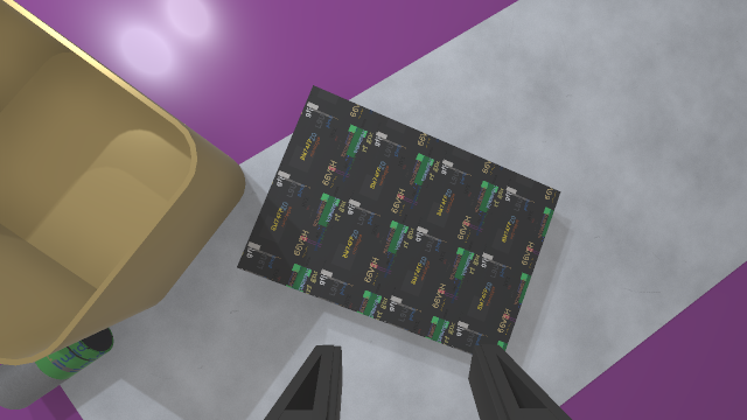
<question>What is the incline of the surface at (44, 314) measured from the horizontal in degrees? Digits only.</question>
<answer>90</answer>
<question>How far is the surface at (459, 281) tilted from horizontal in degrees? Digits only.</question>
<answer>0</answer>
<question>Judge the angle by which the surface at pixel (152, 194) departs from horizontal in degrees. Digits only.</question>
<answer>0</answer>
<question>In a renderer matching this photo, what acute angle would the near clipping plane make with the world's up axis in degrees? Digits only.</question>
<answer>83</answer>
